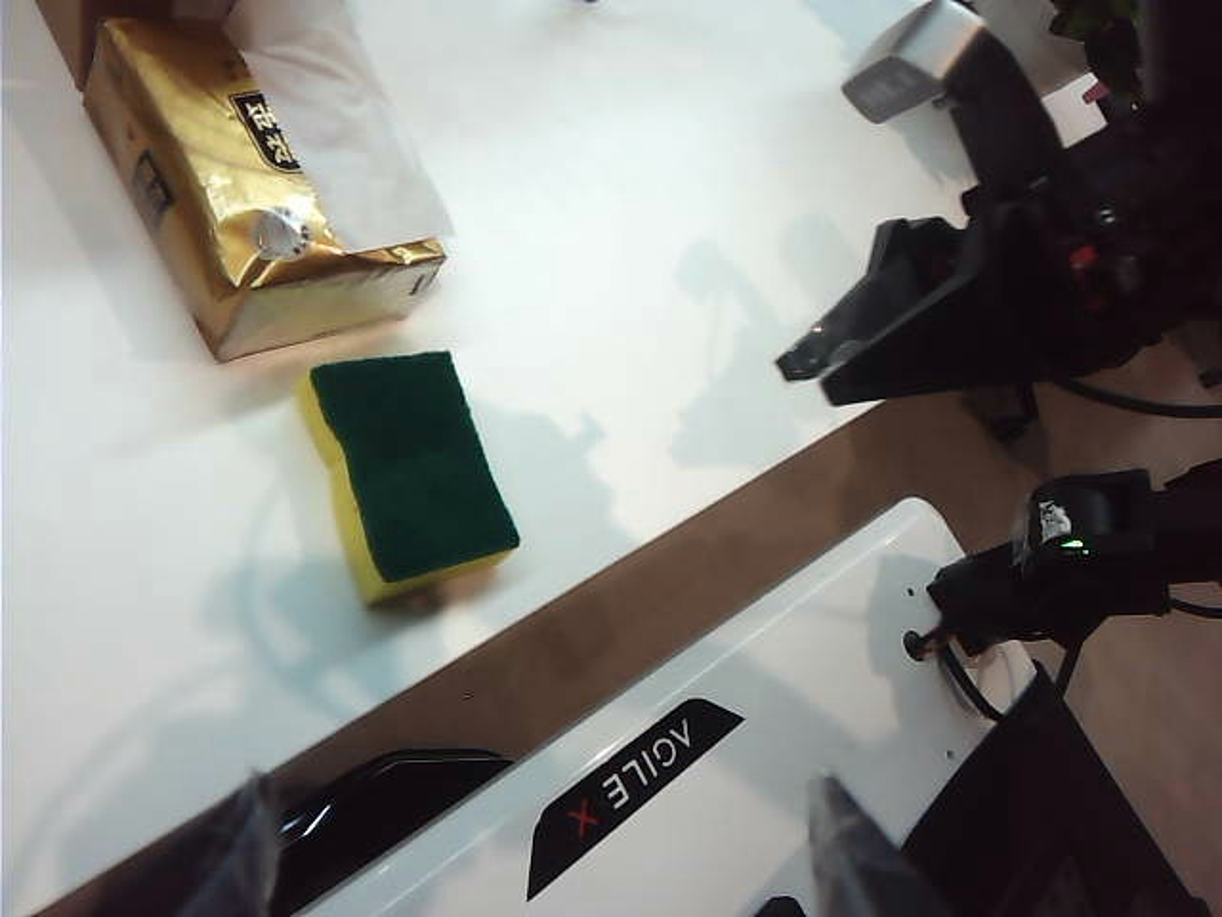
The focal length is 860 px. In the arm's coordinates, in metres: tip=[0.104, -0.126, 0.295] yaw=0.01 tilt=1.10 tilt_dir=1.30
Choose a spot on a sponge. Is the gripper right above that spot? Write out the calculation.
Sponge: pixel (411, 472)
Where the gripper would land: (212, 908)
Error right in the image: about 0.037 m
Error up in the image: about 0.174 m
Image right, in the arm's axes = (cos(yaw), sin(yaw)) = (cos(0.01), sin(0.01)) = (1.000, 0.010)
Image up, in the arm's axes = (-sin(yaw), cos(yaw)) = (-0.010, 1.000)
Move = error right * image right + error up * image up = 0.037 * (1.000, 0.010) + 0.174 * (-0.010, 1.000) = (0.035, 0.174) m
Goal = tip + move = (0.104, -0.126) + (0.035, 0.174) = (0.139, 0.048) m
Distance to move = sqrt(0.035^2 + 0.174^2) = 0.177 m
Lined up (within 0.02 m)? 0.177 >= 0.02, so no
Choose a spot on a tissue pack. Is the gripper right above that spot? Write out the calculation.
Tissue pack: pixel (239, 182)
Where the gripper would land: (212, 908)
Error right in the image: about -0.061 m, ignoring height (the point only appears right of the landing spot because of the viewpoint)
Error up in the image: about 0.260 m
Image right, in the arm's axes = (cos(yaw), sin(yaw)) = (cos(0.01), sin(0.01)) = (1.000, 0.010)
Image up, in the arm's axes = (-sin(yaw), cos(yaw)) = (-0.010, 1.000)
Move = error right * image right + error up * image up = -0.061 * (1.000, 0.010) + 0.260 * (-0.010, 1.000) = (-0.064, 0.259) m
Goal = tip + move = (0.104, -0.126) + (-0.064, 0.259) = (0.040, 0.133) m
Distance to move = sqrt((-0.064)^2 + 0.259^2) = 0.267 m
Lined up (within 0.02 m)? 0.267 >= 0.02, so no
